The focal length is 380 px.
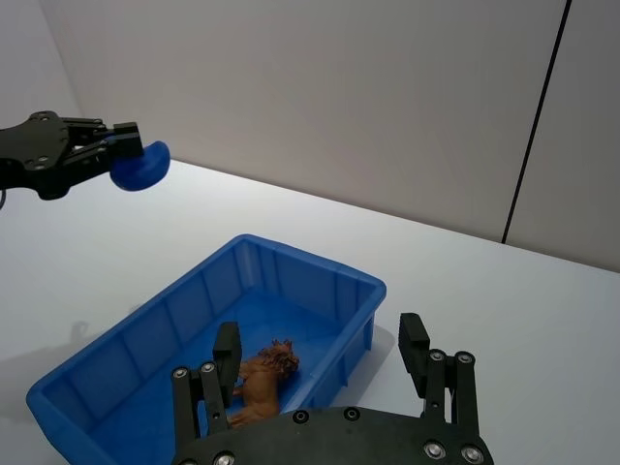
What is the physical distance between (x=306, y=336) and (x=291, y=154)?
0.35 m

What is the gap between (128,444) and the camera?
30.8 centimetres

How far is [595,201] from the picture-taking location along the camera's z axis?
426 mm

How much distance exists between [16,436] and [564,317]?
1.735 feet

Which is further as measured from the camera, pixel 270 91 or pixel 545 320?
pixel 270 91

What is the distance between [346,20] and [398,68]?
0.09 m

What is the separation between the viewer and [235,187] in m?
0.68

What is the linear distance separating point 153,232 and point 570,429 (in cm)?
54.7

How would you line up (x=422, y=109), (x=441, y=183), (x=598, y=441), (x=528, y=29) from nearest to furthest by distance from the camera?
(x=598, y=441) < (x=528, y=29) < (x=422, y=109) < (x=441, y=183)

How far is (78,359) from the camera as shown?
295 mm

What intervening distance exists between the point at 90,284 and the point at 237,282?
20.8cm

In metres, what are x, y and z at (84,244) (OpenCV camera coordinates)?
(-0.332, 0.017, 0.564)

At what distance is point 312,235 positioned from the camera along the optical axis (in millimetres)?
546

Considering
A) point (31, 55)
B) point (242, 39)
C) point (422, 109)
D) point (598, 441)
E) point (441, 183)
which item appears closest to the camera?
point (598, 441)

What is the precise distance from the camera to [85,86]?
2.787 ft

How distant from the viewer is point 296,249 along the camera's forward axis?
39.7 cm

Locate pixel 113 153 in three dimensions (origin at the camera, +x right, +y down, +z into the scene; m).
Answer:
(-0.148, -0.061, 0.288)

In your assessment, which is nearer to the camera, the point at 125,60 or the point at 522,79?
the point at 522,79

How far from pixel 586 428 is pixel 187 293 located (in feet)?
1.18

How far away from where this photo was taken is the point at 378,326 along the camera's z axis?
399 mm

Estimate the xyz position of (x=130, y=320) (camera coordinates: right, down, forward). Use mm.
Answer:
(-154, 75, 328)

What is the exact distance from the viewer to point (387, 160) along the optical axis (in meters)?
0.55

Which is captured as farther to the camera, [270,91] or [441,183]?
[270,91]
